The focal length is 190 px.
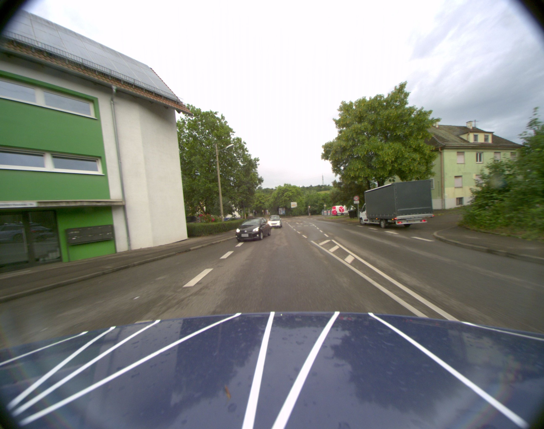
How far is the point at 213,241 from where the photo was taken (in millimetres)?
13170

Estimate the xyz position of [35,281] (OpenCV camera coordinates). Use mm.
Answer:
(-7345, 1997, 5907)

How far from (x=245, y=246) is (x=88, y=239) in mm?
7305

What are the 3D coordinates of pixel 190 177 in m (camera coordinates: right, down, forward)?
(-12.34, -5.77, 28.43)

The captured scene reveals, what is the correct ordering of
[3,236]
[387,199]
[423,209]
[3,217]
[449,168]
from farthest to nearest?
[449,168]
[387,199]
[423,209]
[3,236]
[3,217]

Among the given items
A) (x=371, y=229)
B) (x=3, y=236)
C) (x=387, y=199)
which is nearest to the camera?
(x=3, y=236)

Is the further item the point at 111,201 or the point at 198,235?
the point at 198,235

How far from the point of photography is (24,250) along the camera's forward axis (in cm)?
921

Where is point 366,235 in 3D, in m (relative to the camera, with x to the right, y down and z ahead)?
(6.14, 1.22, 12.56)

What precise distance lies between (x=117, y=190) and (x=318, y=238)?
11519 millimetres

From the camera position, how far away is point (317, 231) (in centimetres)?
1632

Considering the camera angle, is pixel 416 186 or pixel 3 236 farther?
pixel 416 186

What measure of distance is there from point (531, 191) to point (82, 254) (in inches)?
726

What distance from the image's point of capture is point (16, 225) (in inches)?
357

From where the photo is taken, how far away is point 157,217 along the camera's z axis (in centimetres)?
1159

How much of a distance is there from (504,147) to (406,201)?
25.6 metres

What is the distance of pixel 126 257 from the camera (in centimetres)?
889

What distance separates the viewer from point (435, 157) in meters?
18.8

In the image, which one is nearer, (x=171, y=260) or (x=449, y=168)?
(x=171, y=260)

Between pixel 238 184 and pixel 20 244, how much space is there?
20093mm

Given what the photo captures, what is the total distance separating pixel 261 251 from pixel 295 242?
293 centimetres

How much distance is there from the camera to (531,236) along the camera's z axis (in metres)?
6.94

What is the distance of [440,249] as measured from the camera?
7.54 meters
